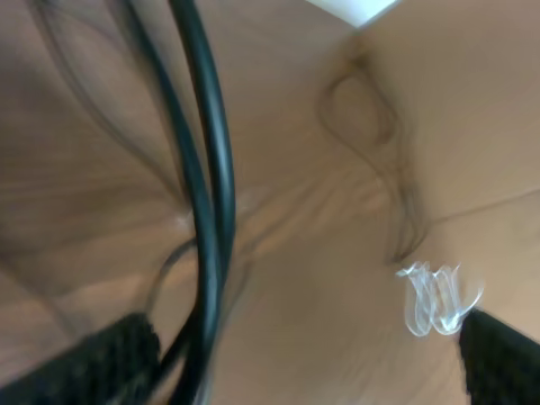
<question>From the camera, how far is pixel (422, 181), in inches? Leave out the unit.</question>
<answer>26.6</answer>
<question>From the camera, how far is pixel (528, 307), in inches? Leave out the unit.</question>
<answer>23.0</answer>
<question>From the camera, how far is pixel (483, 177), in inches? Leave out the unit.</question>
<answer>23.9</answer>
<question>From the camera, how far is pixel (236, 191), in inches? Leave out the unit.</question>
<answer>12.9</answer>
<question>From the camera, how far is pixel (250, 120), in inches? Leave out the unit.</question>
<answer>14.8</answer>
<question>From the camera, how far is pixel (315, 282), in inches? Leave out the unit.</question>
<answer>14.3</answer>
